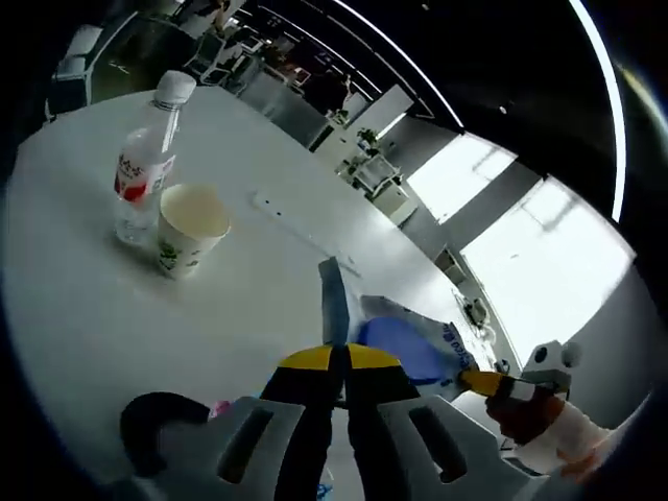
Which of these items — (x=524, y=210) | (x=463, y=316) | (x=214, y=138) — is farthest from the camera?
(x=524, y=210)

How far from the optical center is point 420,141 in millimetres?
4604

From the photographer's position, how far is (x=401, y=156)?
4881 millimetres

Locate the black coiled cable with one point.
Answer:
[157, 423]

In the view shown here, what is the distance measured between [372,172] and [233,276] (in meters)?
3.163

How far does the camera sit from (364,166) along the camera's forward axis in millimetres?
3079

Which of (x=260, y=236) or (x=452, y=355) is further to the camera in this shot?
(x=260, y=236)

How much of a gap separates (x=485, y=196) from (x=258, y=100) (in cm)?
305.8

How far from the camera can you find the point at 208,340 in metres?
0.177

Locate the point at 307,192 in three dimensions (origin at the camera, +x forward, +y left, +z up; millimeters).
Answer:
(579, 89, 150)

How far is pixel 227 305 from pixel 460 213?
3274 millimetres

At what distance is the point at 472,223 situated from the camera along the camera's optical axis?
261.7 cm

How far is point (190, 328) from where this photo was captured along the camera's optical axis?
171 millimetres

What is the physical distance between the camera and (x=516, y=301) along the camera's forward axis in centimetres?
173.0

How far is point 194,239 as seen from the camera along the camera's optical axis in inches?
6.04

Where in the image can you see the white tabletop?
(73, 313)

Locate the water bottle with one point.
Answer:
[141,167]

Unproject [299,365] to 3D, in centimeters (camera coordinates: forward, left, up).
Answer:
(8.5, 1.8, -5.1)

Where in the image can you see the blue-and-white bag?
(412, 339)

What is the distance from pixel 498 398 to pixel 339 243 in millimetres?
451

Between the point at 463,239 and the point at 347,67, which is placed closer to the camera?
the point at 463,239
